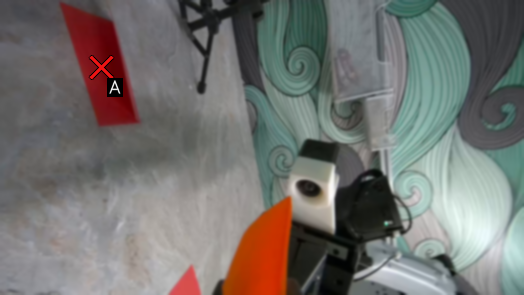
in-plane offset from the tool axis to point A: left 185 millimetres, up 74 millimetres
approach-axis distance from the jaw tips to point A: 215 millimetres
